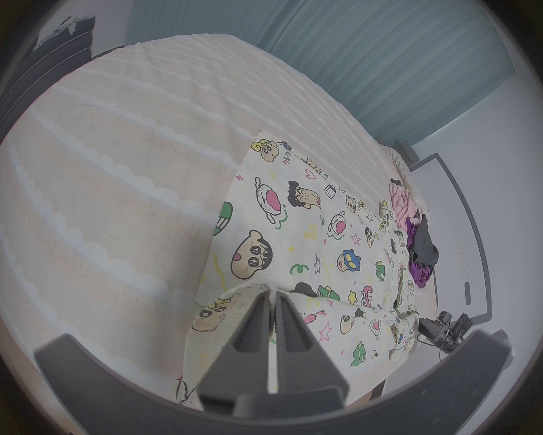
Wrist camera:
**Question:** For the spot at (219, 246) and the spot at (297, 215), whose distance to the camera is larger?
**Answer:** The spot at (297, 215).

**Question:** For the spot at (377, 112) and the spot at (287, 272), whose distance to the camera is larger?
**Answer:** The spot at (377, 112).

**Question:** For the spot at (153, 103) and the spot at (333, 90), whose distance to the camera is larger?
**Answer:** The spot at (333, 90).

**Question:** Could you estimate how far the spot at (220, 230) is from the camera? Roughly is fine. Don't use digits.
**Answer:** One hundred forty millimetres.

